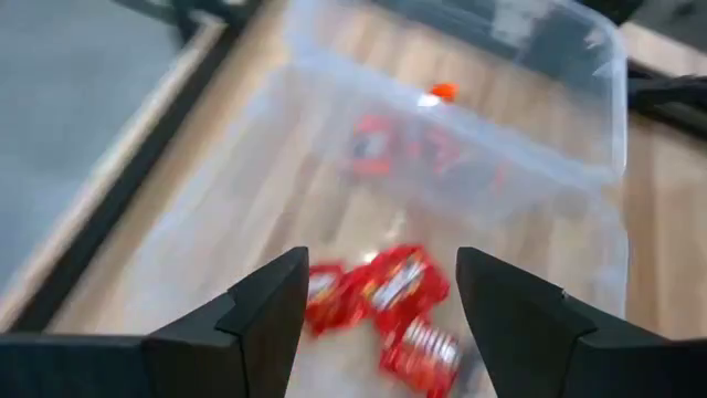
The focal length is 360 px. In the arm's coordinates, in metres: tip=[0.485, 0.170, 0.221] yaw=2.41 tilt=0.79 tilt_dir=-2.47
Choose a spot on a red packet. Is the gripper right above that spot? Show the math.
Red packet: pixel (421, 357)
Spot straight below the gripper: (329, 329)
Gap right in the picture ≈ 0.077 m
Gap up in the picture ≈ -0.022 m
Picture right, in the arm's axes = (cos(yaw), sin(yaw)) = (cos(2.41), sin(2.41)) = (-0.744, 0.668)
Picture up, in the arm's axes = (-sin(yaw), cos(yaw)) = (-0.668, -0.744)
Move = gap right × picture right + gap up × picture up = 0.077 × (-0.744, 0.668) + (-0.022) × (-0.668, -0.744) = (-0.043, 0.068) m
Target = tip + move = (0.485, 0.170) + (-0.043, 0.068) = (0.442, 0.238) m
Length of the move = √((-0.043)² + 0.068²) = 0.080 m
Lined up (within 0.02 m)? 0.080 ≥ 0.02, so no
